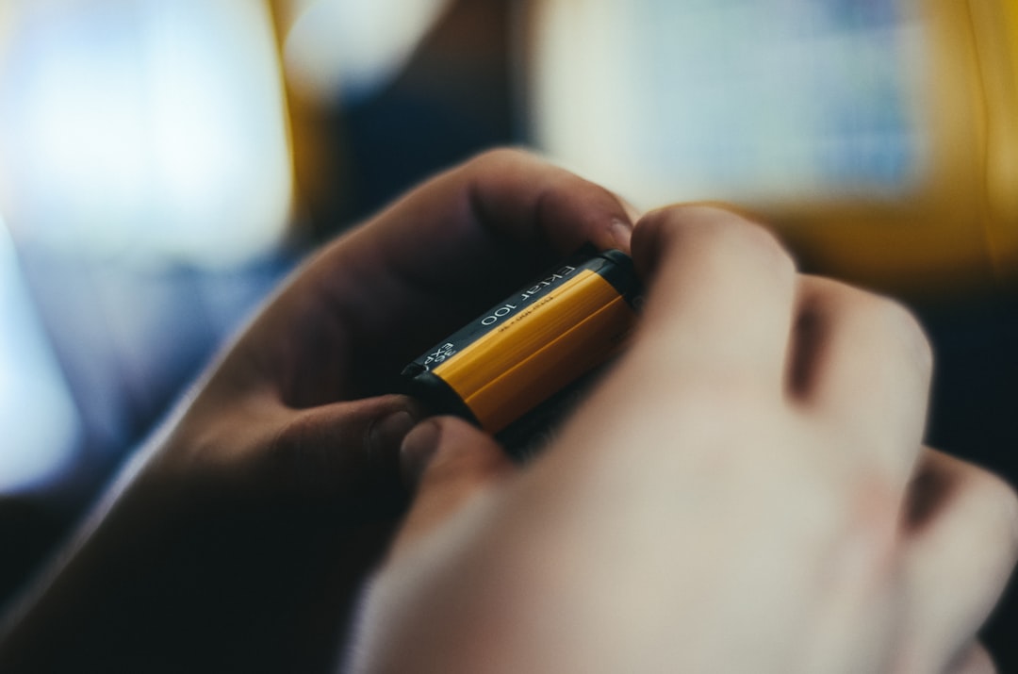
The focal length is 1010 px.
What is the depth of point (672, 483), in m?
0.133
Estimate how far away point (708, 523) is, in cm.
13.3
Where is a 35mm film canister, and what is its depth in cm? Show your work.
Position in the image: (531, 347)
Edges: (433, 410), (634, 276)
Apparent span = sqrt((634 - 433)^2 + (410 - 276)^2) = 242 px
Actual span ≈ 4.3 cm
Distance = focal length * actual span / apparent span = 1010 * 4.3 / 242 = 17.9 cm
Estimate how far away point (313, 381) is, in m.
0.239
